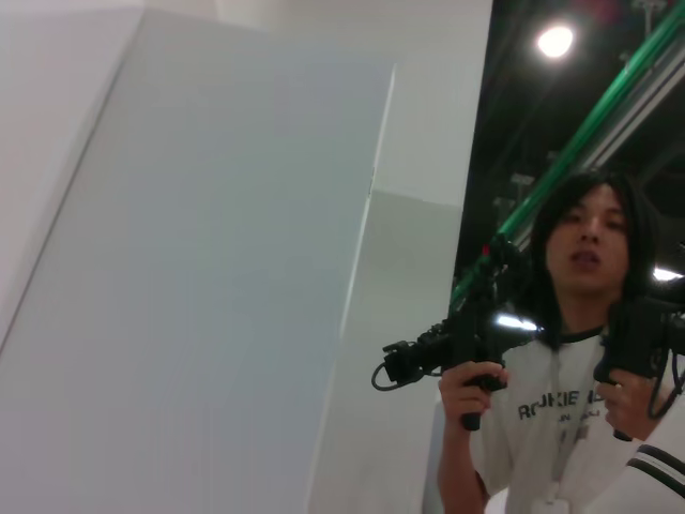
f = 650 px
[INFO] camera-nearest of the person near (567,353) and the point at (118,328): The point at (118,328).
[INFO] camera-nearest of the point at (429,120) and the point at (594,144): The point at (429,120).
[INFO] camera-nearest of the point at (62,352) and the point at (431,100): The point at (62,352).
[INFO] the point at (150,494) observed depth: 28.2 inches.
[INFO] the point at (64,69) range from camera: 30.3 inches.
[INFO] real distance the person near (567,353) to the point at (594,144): 87.1 inches.
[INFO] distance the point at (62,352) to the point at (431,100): 66.3 inches.
